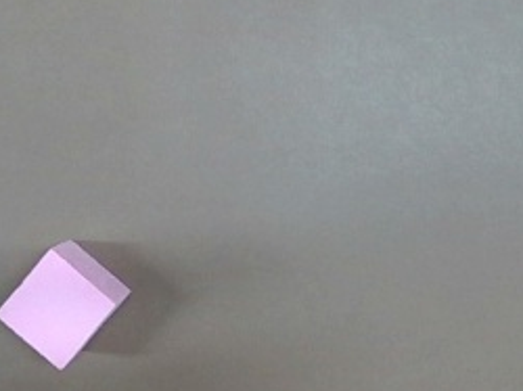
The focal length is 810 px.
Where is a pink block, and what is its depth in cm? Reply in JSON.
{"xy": [65, 297], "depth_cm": 54.7}
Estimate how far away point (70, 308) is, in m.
0.55
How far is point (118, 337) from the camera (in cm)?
61.2
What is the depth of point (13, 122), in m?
0.60
